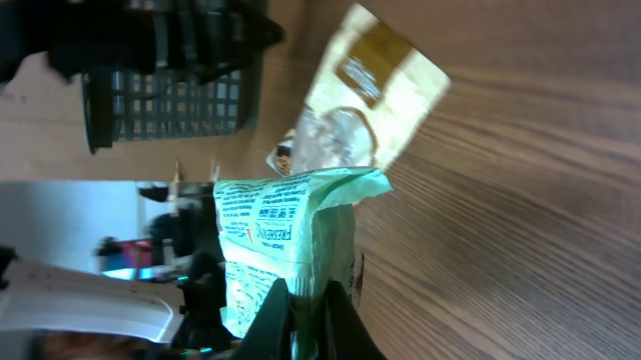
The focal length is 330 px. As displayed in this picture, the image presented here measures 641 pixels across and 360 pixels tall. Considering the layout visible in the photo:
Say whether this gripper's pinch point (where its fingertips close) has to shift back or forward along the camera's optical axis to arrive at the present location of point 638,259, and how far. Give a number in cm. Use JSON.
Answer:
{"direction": "forward", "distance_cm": 5.5}

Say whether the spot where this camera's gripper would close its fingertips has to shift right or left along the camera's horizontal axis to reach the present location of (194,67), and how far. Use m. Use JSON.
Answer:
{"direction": "left", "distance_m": 0.125}

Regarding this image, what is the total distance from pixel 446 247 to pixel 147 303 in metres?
0.371

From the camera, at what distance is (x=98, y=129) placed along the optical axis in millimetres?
495

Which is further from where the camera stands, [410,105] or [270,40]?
[270,40]

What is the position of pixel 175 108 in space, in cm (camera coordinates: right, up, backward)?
(-24.1, 11.9, -54.9)

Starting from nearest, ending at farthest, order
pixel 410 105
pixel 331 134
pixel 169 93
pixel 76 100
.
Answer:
pixel 410 105 < pixel 331 134 < pixel 169 93 < pixel 76 100

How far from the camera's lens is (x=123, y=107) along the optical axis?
0.506m

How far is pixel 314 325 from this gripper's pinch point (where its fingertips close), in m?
0.014

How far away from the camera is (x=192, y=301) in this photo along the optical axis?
0.444 metres

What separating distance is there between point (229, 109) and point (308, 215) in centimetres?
55.9

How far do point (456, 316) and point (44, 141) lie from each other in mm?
953

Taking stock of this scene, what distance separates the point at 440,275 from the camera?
24.9 cm

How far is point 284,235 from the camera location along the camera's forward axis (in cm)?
8.6

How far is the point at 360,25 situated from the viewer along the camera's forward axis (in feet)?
1.078

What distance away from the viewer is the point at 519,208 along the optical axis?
0.645ft

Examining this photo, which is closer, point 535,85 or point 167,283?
point 535,85

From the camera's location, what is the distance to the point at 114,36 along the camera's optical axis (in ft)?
0.950

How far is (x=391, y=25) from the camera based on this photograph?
29.7 centimetres

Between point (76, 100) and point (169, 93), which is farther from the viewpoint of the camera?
point (76, 100)

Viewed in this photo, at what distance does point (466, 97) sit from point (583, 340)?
0.519 ft

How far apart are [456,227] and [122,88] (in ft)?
1.664

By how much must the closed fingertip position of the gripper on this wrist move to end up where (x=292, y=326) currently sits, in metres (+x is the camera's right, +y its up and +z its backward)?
(-0.005, 0.005, 0.029)

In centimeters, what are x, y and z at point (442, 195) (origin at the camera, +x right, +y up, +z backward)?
(9.5, -1.3, -24.7)

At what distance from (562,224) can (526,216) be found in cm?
1.9

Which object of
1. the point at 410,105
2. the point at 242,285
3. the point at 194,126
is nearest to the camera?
the point at 242,285

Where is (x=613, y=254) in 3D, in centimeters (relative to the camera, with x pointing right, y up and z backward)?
(14.4, -3.7, -15.7)
